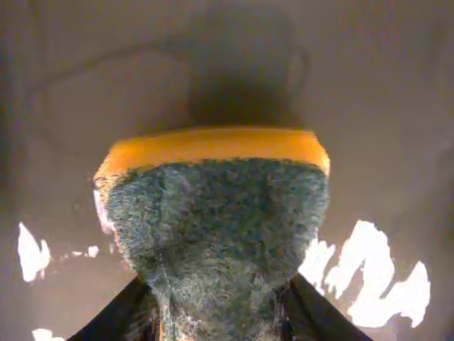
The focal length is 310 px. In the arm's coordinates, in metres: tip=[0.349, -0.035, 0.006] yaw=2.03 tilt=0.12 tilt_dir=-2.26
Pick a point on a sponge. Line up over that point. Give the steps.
Sponge: pixel (216, 218)
Spot straight below the gripper: (218, 279)
Offset right in the picture ≈ 0.000 m
Offset up in the picture ≈ 0.031 m
Picture right, in the arm's axes = (cos(yaw), sin(yaw)) = (cos(2.03), sin(2.03)) = (-0.443, 0.896)
Picture up, in the arm's axes = (-sin(yaw), cos(yaw)) = (-0.896, -0.443)
Move = offset right × picture right + offset up × picture up = 0.000 × (-0.443, 0.896) + 0.031 × (-0.896, -0.443) = (-0.028, -0.014) m
Target = tip + move = (0.349, -0.035) + (-0.028, -0.014) = (0.321, -0.049) m
Length of the move = √((-0.028)² + (-0.014)²) = 0.031 m
Lined up before moving (within 0.02 m)? 0.031 ≥ 0.02, so no
